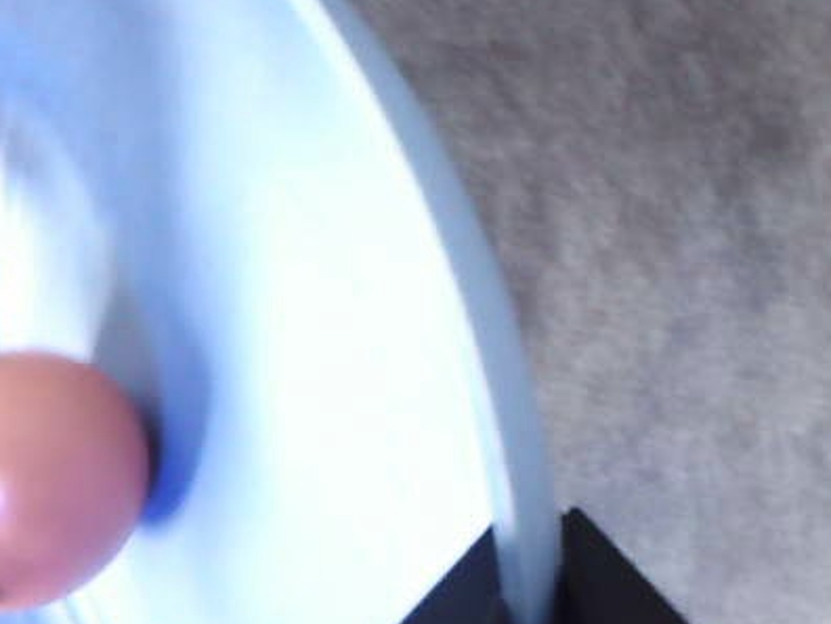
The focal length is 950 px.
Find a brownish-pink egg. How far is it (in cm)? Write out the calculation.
Pixel: (13, 475)
Opposite edges: (15, 354), (15, 608)
Size in pixels = 608 - 354 = 254 px
Physical size ≈ 4.7 cm
Distance from the camera = focal length * physical size / size in pixels = 950 * 4.7 / 254 = 17.6 cm
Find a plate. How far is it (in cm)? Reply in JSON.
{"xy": [131, 108], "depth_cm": 16.4}
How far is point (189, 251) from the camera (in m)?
0.165
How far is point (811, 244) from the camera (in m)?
0.179
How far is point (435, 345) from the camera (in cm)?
13.0
